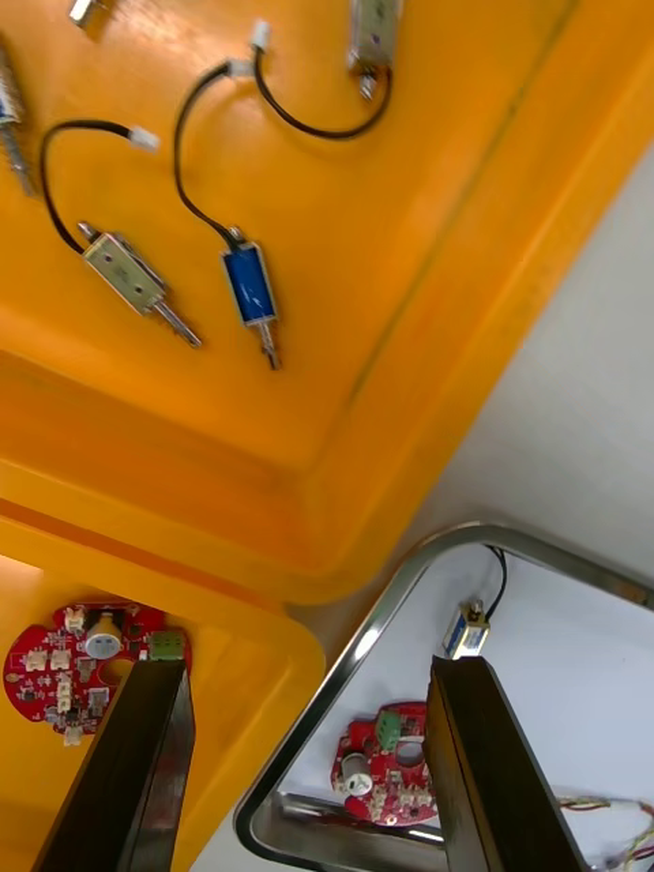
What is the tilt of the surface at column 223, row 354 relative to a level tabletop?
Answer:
0°
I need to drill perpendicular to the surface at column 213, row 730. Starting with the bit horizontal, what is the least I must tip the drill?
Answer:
2°
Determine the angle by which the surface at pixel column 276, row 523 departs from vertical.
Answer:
3°
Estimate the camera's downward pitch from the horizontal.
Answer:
66°
